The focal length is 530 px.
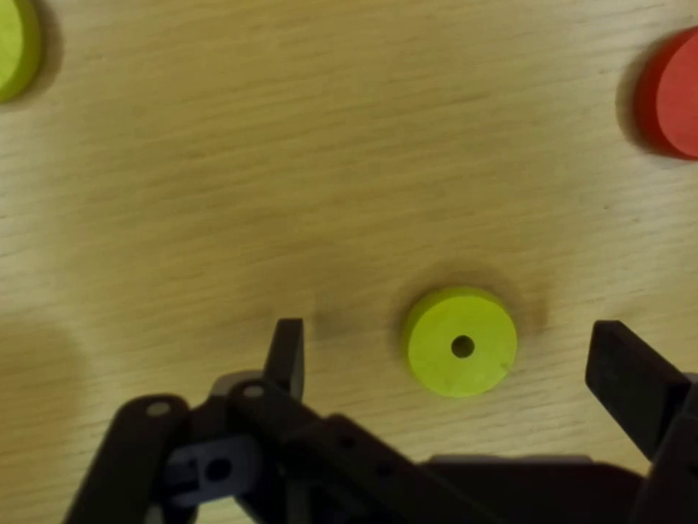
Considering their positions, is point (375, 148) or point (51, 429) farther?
point (51, 429)

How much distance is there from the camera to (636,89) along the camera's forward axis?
15.7 cm

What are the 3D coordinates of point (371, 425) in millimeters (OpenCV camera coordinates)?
(8, 57, 185)

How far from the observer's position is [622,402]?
141mm

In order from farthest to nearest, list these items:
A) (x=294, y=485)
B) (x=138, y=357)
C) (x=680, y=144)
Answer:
(x=138, y=357)
(x=680, y=144)
(x=294, y=485)

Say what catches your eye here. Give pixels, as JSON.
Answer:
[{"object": "yellow ring", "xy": [462, 372]}]

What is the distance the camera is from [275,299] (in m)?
0.17

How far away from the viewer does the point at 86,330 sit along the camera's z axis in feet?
0.56

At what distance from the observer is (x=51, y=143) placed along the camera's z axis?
0.15 metres

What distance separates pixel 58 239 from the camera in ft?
0.53

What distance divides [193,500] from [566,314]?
5.03 inches

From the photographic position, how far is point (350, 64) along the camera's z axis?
0.498 feet

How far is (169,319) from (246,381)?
0.07 metres

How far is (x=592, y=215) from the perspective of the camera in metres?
0.17

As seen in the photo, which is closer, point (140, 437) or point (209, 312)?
point (140, 437)

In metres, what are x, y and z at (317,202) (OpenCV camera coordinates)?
(-0.010, -0.018, 0.162)

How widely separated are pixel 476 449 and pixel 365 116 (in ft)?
0.40

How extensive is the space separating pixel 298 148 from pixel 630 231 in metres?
0.11
